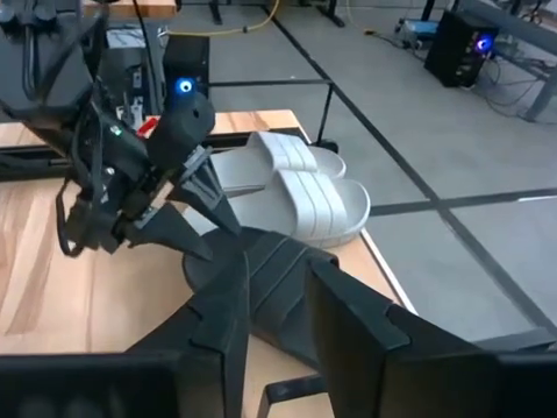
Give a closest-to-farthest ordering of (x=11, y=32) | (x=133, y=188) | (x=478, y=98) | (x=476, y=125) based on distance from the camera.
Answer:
1. (x=11, y=32)
2. (x=133, y=188)
3. (x=476, y=125)
4. (x=478, y=98)

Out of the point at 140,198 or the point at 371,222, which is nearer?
the point at 140,198

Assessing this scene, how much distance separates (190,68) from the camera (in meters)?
1.873

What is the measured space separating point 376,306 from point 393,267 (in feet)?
5.751

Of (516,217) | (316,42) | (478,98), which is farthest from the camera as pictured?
(316,42)

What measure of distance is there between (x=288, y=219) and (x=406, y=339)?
0.391 metres

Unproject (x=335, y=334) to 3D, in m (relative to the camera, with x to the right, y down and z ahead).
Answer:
(0.012, 0.026, 0.081)

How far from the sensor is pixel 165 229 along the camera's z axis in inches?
14.12

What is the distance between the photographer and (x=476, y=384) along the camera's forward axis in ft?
0.129

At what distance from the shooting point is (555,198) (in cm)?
229.0

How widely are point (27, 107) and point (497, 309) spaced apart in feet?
6.031

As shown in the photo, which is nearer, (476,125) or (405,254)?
(405,254)

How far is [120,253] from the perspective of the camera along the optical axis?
0.496 metres

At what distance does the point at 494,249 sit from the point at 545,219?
47.7 cm

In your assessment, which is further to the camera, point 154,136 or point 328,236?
point 328,236

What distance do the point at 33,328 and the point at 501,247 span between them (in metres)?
2.046

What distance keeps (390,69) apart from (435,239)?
2196mm

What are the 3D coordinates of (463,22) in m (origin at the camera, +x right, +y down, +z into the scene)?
(1.515, -1.530, 3.194)

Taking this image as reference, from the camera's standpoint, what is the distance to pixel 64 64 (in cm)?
23.7

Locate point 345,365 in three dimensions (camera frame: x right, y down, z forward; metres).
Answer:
(0.013, 0.031, 0.076)

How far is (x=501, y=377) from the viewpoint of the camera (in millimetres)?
37

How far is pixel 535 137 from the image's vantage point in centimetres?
284.0

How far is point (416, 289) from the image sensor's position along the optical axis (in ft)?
5.470
